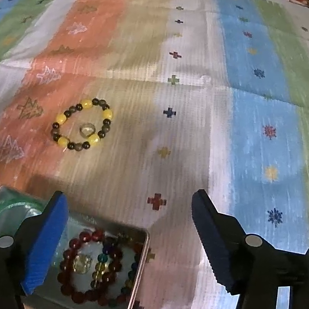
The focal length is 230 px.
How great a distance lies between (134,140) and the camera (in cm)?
28.0

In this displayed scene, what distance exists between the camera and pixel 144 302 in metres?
0.193

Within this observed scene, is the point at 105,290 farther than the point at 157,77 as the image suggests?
No

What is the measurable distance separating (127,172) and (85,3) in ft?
1.300

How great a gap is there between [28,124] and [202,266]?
0.271m

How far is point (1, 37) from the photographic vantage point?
367mm

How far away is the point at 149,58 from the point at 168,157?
0.552 feet

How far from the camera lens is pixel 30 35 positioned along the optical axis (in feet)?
1.208

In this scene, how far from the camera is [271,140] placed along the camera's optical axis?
0.946 feet

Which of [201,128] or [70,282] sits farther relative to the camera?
[201,128]

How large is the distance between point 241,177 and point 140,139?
0.424ft

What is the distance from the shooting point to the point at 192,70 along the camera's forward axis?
1.091ft

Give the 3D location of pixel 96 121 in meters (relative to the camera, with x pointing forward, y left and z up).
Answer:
(0.290, 0.074, 0.042)

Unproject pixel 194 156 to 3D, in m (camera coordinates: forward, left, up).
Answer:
(0.272, -0.046, -0.002)

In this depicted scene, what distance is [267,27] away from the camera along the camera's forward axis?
1.371 feet

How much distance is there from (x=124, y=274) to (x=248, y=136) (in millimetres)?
221

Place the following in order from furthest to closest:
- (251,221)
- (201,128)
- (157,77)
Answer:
(157,77)
(201,128)
(251,221)

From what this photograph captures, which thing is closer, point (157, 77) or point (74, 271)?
point (74, 271)

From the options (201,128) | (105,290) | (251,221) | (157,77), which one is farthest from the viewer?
(157,77)

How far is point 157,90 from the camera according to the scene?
1.027ft

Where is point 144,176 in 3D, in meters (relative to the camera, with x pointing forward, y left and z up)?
(0.261, 0.011, -0.025)

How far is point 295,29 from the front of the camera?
17.12 inches

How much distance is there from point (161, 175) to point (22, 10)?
1.673 ft
